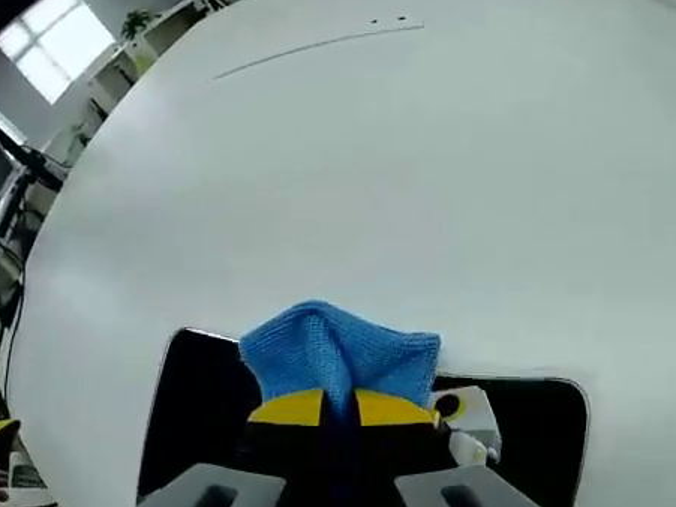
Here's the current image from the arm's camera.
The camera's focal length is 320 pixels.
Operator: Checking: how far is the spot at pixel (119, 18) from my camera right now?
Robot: 111.2 inches
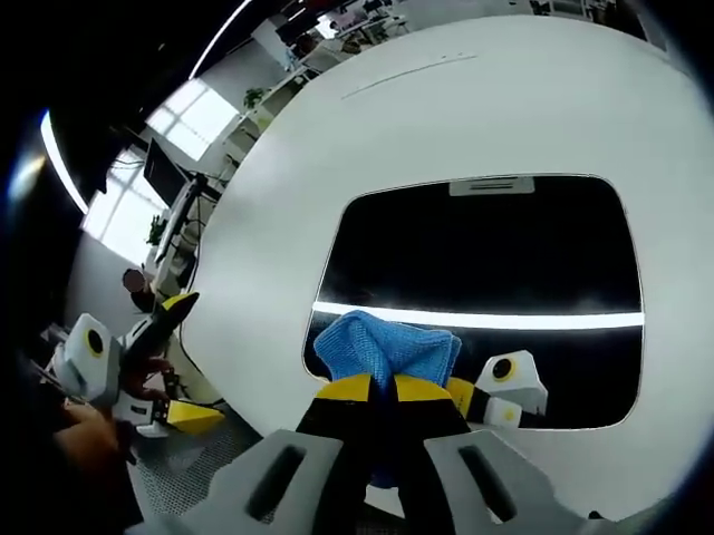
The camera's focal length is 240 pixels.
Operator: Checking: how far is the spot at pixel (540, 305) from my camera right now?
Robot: 4.1 inches
